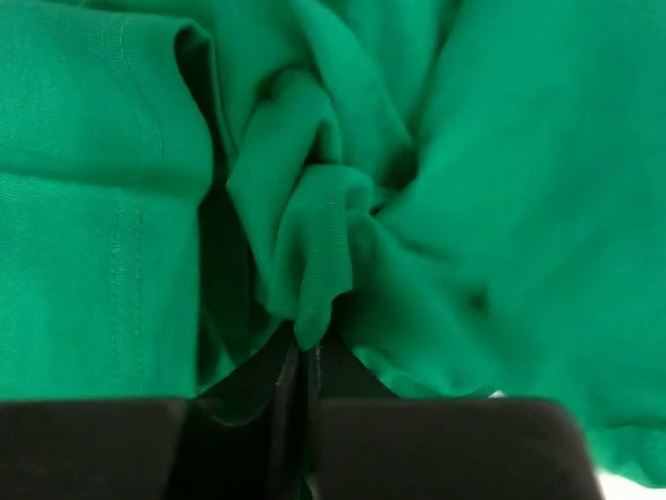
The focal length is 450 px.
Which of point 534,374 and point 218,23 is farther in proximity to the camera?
point 534,374

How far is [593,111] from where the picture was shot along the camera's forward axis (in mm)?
144

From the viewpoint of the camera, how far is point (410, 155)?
0.148 metres

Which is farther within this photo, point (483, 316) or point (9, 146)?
point (483, 316)

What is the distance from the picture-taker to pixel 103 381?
0.119 meters

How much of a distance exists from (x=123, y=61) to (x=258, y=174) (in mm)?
43

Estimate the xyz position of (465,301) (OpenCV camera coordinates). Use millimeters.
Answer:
(45, 18, 154)

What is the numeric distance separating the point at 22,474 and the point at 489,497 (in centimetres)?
3.2

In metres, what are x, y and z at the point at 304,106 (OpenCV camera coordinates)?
(-0.008, -0.041, 0.127)

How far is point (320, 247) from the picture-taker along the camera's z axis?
0.116 meters

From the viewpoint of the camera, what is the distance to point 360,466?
3.0cm

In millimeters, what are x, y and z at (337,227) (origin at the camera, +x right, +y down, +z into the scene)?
(1, -6, 118)

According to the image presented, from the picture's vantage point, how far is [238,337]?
14.3 centimetres

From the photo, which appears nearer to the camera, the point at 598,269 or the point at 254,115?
the point at 254,115

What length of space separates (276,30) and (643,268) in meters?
0.142

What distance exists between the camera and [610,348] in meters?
0.160

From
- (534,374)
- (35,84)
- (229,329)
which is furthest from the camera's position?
(534,374)

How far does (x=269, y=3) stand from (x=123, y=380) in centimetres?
11.0

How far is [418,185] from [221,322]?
76mm

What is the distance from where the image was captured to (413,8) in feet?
0.453

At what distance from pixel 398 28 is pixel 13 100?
10.8 cm

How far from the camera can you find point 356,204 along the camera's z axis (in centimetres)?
13.1

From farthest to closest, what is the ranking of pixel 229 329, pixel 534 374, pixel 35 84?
pixel 534 374
pixel 229 329
pixel 35 84
